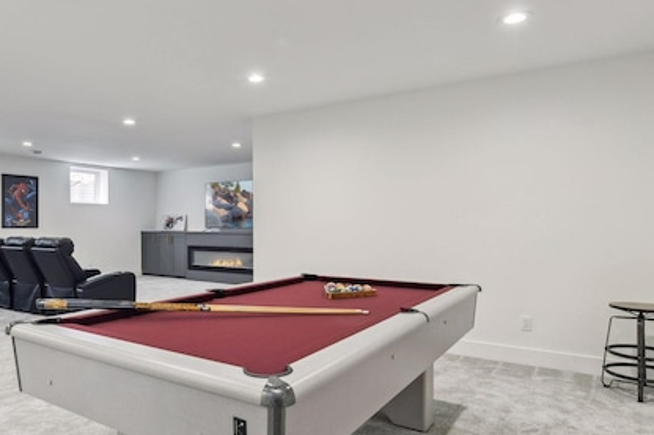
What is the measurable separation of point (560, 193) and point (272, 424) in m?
3.50

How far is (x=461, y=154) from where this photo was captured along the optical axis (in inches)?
168

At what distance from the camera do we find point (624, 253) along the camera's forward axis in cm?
373

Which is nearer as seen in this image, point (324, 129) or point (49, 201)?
point (324, 129)

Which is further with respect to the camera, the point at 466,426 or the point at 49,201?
the point at 49,201

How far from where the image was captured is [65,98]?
4211mm

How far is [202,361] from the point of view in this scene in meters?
1.21

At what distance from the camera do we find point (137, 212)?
9.77m

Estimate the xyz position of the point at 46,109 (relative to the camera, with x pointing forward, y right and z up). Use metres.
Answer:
(4.55, -2.93, 1.14)

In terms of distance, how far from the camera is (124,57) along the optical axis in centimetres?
326

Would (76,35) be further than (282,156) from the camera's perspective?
No

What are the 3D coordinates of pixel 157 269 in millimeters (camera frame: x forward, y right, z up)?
(9534, -3617, -1106)

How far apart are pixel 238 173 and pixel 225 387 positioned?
27.2 ft

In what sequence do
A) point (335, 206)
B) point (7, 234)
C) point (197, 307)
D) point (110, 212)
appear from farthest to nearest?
point (110, 212) → point (7, 234) → point (335, 206) → point (197, 307)

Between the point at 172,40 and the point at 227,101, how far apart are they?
1570mm

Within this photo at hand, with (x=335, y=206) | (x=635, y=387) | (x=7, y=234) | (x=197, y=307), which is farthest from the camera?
(x=7, y=234)

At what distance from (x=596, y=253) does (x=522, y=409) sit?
1424 mm

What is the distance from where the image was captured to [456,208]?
427cm

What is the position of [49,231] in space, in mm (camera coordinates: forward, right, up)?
(8032, -5147, -260)

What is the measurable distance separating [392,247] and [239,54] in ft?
7.34

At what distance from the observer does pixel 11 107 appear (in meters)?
4.42

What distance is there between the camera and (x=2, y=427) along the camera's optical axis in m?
2.33

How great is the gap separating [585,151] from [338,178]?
2.05 meters
